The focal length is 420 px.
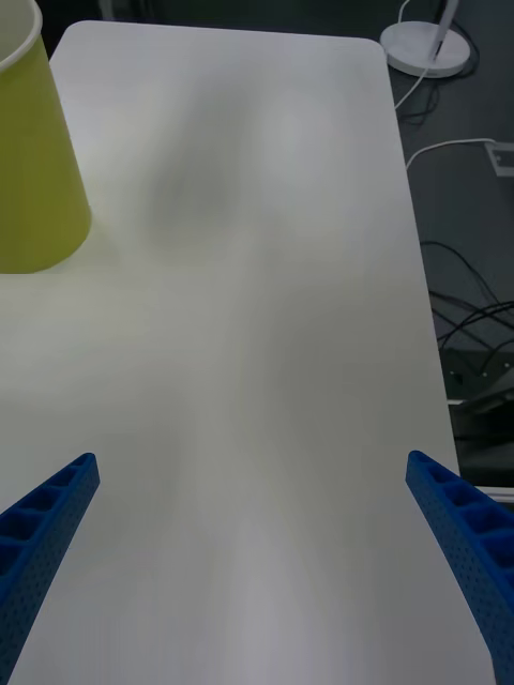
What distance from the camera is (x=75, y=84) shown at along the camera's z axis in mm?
711

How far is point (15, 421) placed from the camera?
421 millimetres

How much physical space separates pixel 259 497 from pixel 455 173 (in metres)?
1.942

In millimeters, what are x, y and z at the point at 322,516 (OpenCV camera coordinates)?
(62, 158, 386)

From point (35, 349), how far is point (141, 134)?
38.7 centimetres

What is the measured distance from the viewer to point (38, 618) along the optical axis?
0.341 metres

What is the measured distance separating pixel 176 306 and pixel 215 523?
0.244 meters

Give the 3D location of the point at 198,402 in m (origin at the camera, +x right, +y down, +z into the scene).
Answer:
(-0.059, 0.061, 0.437)

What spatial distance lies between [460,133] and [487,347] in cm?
118.0

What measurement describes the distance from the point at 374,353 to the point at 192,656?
0.333 meters

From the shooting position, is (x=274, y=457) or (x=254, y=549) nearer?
(x=254, y=549)

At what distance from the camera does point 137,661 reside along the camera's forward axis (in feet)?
1.077

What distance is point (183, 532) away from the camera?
376 millimetres

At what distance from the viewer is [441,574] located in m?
0.366

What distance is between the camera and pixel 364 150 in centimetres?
65.2

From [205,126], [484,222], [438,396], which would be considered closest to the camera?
[438,396]

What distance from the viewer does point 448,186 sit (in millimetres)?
1823

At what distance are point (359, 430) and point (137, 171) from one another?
1.548 feet

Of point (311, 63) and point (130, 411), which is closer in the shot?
point (130, 411)

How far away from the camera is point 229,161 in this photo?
2.053ft

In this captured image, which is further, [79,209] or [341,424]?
[79,209]

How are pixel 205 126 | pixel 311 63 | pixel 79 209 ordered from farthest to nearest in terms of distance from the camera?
pixel 311 63 → pixel 205 126 → pixel 79 209

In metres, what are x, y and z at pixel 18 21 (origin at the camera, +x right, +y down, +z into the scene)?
(-0.224, -0.305, 0.395)
